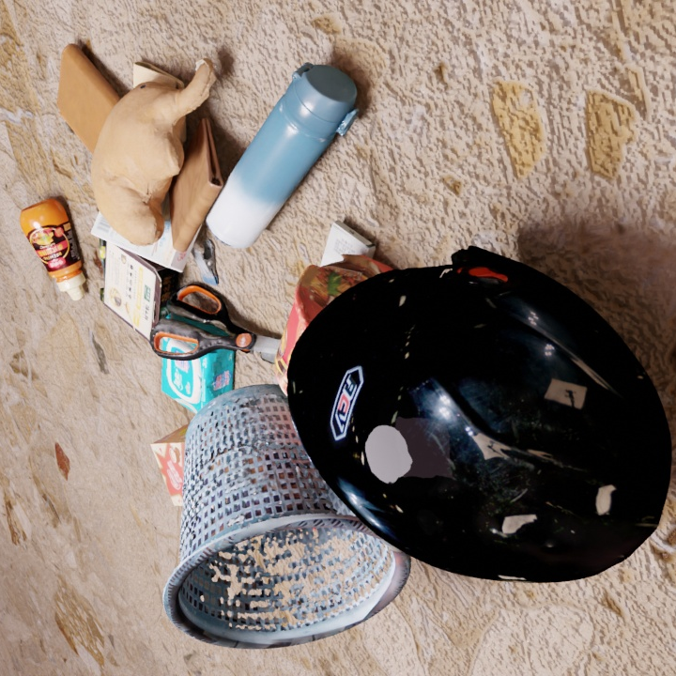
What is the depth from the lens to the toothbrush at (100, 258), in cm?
118.4
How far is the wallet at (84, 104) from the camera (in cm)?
106.7
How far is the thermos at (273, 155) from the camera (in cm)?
84.4
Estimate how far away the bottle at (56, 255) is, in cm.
123.7
